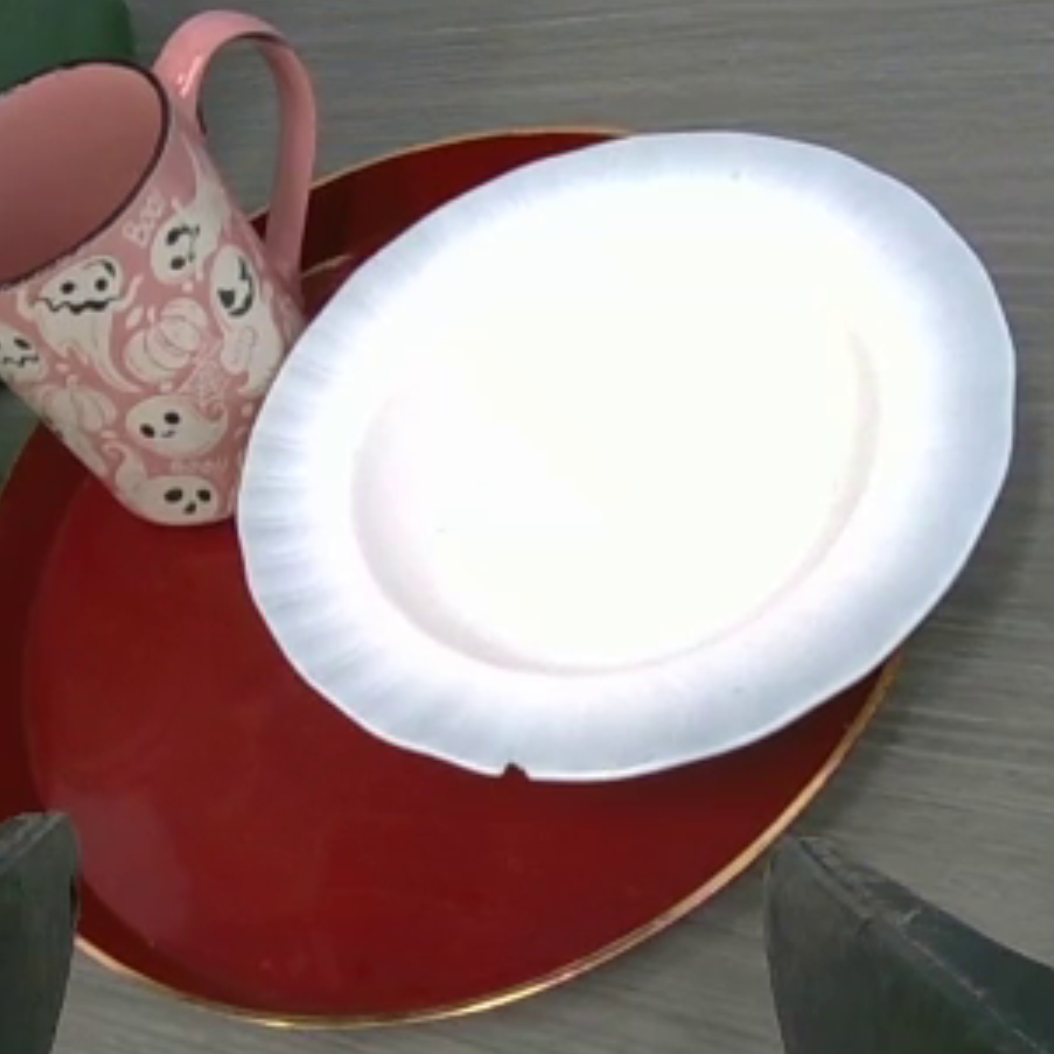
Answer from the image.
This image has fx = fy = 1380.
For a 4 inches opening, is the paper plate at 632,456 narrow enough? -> No.
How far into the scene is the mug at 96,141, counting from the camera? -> About 15.3 inches.
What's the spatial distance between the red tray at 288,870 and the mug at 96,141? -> About 8.4 inches.
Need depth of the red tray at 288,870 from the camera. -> About 15.1 inches.
